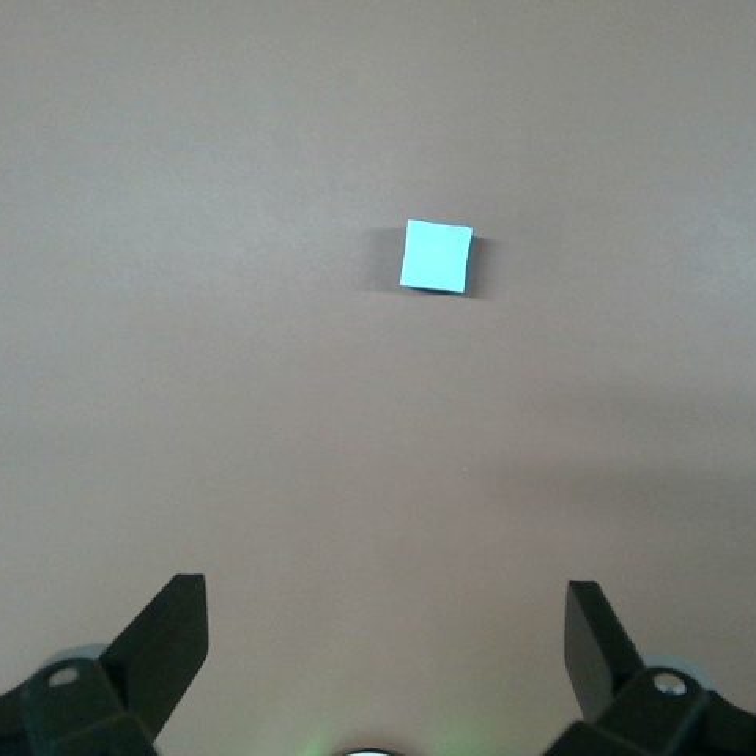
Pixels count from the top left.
**Measure how far the sky-blue block at 437,252 sits above or below the gripper's centerline in the wrist view. Round it.**
In the end effector frame, the vertical misalignment between the approach axis and the sky-blue block at 437,252 is 15 cm up.

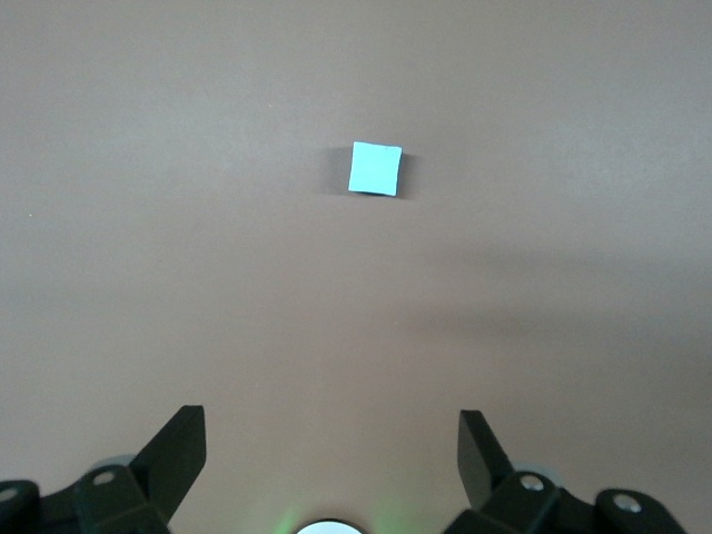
**Measure how far the sky-blue block at 374,164 sits above or below the gripper's centerline in the wrist view. Round it.**
In the end effector frame, the vertical misalignment between the approach axis and the sky-blue block at 374,164 is 16 cm up.

